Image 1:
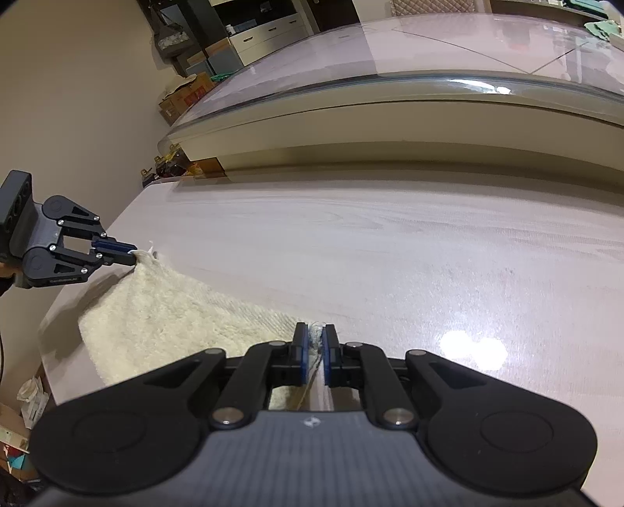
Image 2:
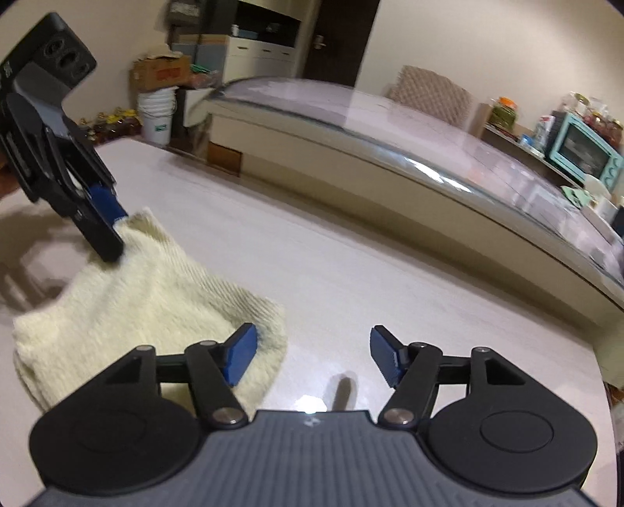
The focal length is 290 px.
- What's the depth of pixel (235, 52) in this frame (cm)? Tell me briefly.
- Depth: 201.1 centimeters.
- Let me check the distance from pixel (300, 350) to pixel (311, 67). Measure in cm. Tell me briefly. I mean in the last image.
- Roughly 363.5 centimeters.
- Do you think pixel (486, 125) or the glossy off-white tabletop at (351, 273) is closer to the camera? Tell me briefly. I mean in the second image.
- the glossy off-white tabletop at (351, 273)
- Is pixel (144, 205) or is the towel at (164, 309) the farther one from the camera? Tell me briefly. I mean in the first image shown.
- That would be pixel (144, 205).
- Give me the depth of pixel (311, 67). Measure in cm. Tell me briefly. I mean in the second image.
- Around 293.6 centimeters.
